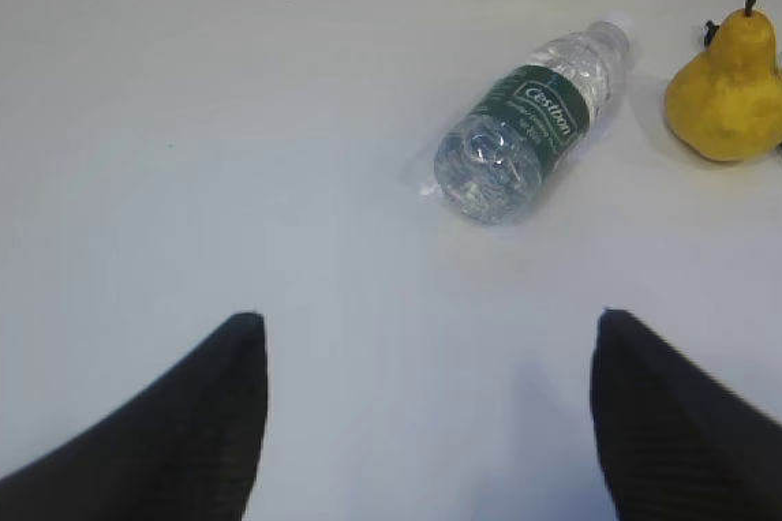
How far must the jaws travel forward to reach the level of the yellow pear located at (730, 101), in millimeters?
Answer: 279 mm
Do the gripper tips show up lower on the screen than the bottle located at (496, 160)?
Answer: yes
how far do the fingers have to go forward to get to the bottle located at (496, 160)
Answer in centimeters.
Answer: 24 cm
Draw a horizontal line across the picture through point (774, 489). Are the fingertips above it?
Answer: yes
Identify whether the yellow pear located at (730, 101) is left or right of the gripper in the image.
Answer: right
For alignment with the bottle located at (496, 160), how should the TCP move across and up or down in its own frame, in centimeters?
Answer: right: 4 cm, down: 5 cm
